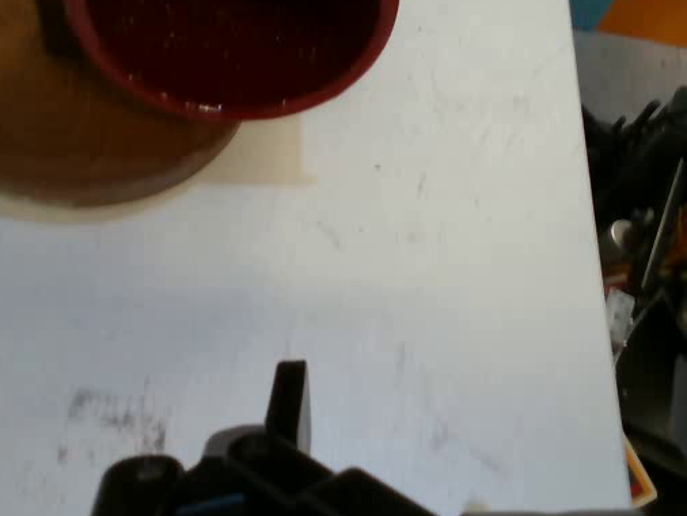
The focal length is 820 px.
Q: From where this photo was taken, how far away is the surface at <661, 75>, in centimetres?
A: Looks like 116.2cm.
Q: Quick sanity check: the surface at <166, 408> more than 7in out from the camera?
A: yes
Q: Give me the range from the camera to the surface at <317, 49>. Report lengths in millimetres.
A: It's 289mm away.
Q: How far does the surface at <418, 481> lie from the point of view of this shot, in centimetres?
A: Its depth is about 28.6cm.
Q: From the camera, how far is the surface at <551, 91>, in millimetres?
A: Around 368mm.
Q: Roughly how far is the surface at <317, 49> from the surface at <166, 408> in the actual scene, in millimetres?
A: About 135mm, straight-line.
